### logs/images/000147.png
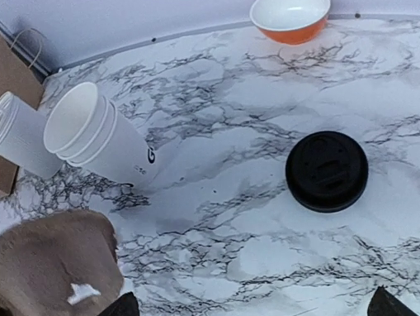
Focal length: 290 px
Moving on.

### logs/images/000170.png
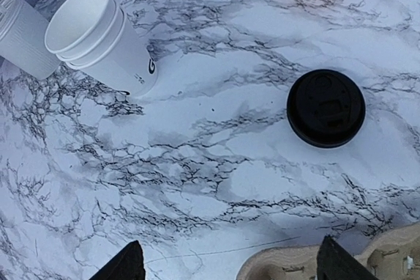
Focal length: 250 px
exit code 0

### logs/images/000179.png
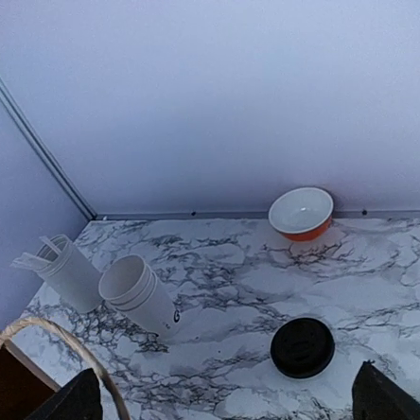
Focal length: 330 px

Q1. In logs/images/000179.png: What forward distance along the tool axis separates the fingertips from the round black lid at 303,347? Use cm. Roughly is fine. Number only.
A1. 24

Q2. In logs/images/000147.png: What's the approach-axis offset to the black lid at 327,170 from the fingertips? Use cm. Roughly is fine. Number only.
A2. 19

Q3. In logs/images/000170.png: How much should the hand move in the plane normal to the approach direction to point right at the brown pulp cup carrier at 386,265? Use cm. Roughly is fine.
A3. right: 17 / down: 13

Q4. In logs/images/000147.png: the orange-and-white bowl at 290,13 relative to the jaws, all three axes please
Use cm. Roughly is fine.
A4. right: 6 / up: 13 / forward: 40

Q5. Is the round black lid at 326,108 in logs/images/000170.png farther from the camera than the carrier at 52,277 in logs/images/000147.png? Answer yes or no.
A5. Yes.

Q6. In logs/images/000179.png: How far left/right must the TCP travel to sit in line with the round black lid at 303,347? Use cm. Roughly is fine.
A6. right: 11

